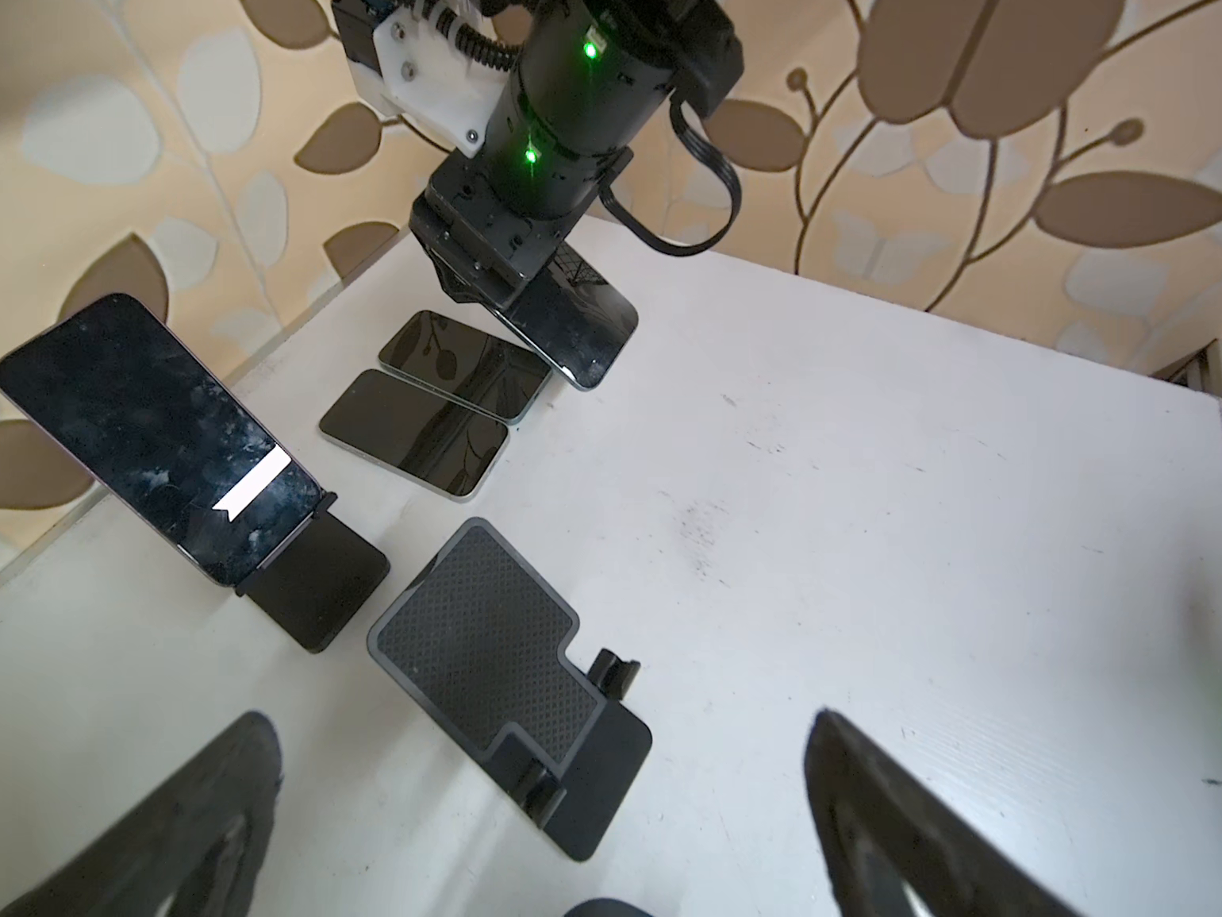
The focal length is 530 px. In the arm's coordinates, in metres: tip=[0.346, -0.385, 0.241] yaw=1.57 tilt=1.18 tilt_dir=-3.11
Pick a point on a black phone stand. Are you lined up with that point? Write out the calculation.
Black phone stand: at (315, 584)
Where the gripper would land if lowered straight down: (571, 865)
Error right in the image ≈ -0.164 m
Error up in the image ≈ 0.141 m
Image right, in the arm's axes = (cos(yaw), sin(yaw)) = (cos(1.57), sin(1.57)) = (0.001, 1.000)
Image up, in the arm's axes = (-sin(yaw), cos(yaw)) = (-1.000, 0.001)
Move = error right × image right + error up × image up = -0.164 × (0.001, 1.000) + 0.141 × (-1.000, 0.001) = (-0.141, -0.164) m
New position = tip + move = (0.346, -0.385) + (-0.141, -0.164) = (0.205, -0.549) m
Length of the move = √((-0.141)² + (-0.164)²) = 0.216 m
Lined up (within 0.02 m)? 0.216 ≥ 0.02, so no
